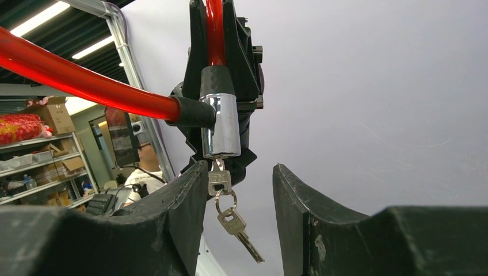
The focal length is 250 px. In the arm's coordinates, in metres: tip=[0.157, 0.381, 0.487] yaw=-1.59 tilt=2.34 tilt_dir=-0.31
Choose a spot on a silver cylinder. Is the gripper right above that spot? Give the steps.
Silver cylinder: pixel (221, 140)
Where the gripper would land: (240, 166)
Error right in the image ≈ -0.007 m
Error up in the image ≈ 0.001 m
Image right, in the arm's axes = (cos(yaw), sin(yaw)) = (cos(-1.59), sin(-1.59)) = (-0.019, -1.000)
Image up, in the arm's axes = (-sin(yaw), cos(yaw)) = (1.000, -0.019)
Move = error right * image right + error up * image up = -0.007 * (-0.019, -1.000) + 0.001 * (1.000, -0.019) = (0.001, 0.007) m
New position = tip + move = (0.157, 0.381) + (0.001, 0.007) = (0.158, 0.388) m
Length of the move = sqrt(0.001^2 + 0.007^2) = 0.007 m
Lined up (within 0.02 m)? 0.007 < 0.02, so yes
